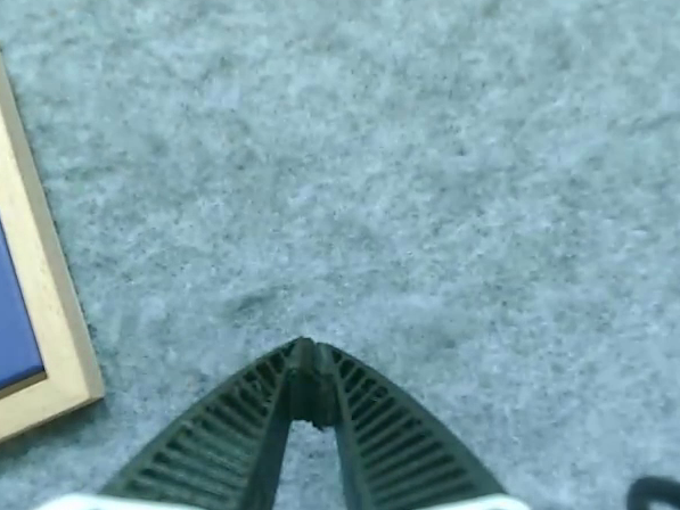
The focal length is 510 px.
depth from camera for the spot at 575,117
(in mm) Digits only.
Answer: 138
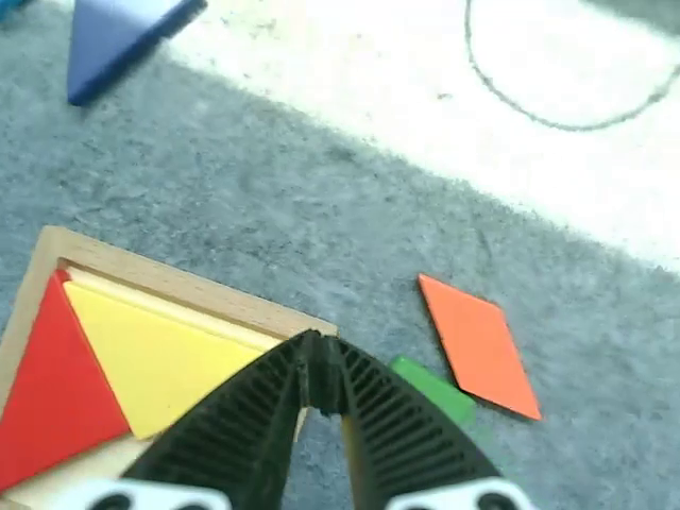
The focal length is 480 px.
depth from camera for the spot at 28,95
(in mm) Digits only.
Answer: 192
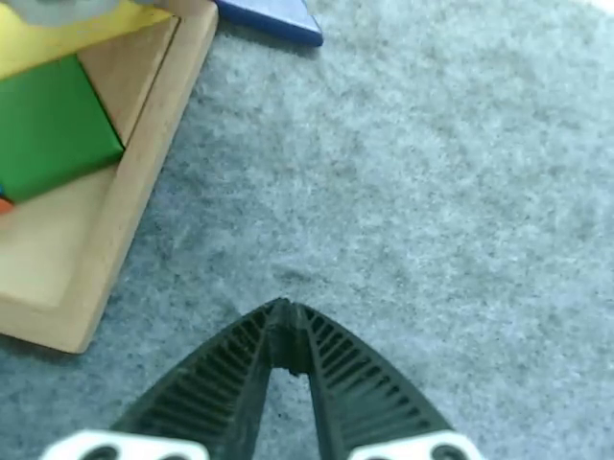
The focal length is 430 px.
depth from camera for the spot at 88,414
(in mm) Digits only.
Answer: 126
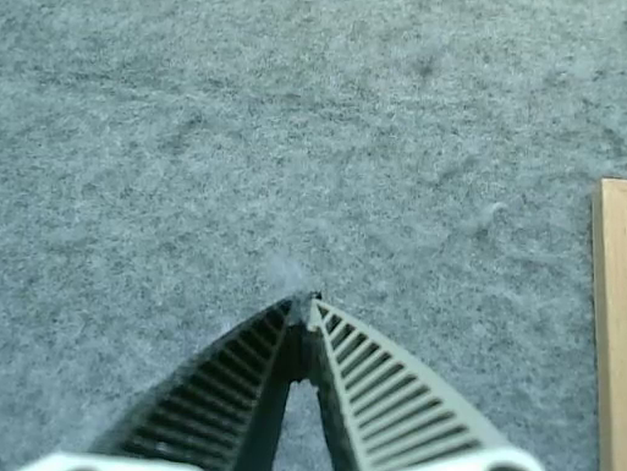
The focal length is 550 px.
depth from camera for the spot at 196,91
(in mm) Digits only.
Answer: 205
